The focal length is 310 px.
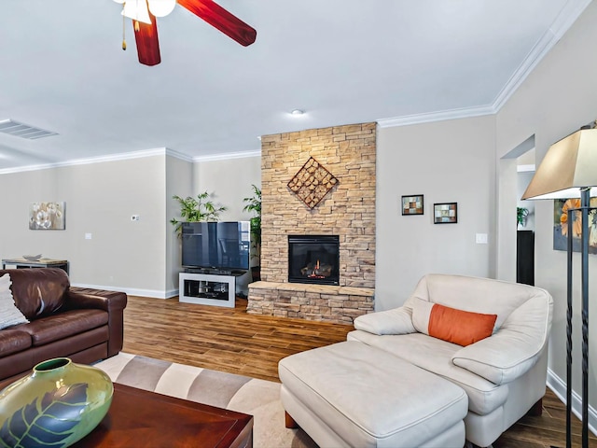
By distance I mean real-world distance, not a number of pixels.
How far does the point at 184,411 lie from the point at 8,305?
211 centimetres

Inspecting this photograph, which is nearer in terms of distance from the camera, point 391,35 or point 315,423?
point 315,423

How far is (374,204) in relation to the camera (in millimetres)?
4098

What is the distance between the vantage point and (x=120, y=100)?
3.38m

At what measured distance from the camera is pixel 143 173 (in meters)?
5.57

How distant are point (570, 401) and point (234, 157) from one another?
17.3 ft

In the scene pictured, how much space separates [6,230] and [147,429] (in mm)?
8345

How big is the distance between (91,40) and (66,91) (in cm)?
116

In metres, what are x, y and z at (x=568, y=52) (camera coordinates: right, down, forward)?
(1.83, -1.16, 2.13)

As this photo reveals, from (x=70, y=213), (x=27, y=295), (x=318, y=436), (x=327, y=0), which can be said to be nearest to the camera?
(x=318, y=436)

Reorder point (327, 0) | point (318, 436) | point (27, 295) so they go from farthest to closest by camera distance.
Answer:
point (27, 295), point (327, 0), point (318, 436)

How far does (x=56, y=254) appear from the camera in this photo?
21.0ft

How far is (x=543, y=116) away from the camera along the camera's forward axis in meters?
2.48

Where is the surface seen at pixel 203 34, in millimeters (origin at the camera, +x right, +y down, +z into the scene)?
(-677, -1357, 2250)

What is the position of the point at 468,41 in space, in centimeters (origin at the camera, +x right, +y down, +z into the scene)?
(129, -138, 238)

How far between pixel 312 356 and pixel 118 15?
2.49 metres

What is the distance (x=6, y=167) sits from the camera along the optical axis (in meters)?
6.90

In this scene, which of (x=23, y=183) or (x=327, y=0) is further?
(x=23, y=183)

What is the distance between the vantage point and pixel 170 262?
18.0 ft

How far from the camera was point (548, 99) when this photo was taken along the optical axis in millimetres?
2385

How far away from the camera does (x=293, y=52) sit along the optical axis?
8.20ft

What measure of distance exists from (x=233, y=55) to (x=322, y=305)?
296cm

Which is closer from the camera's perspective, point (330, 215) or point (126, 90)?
point (126, 90)
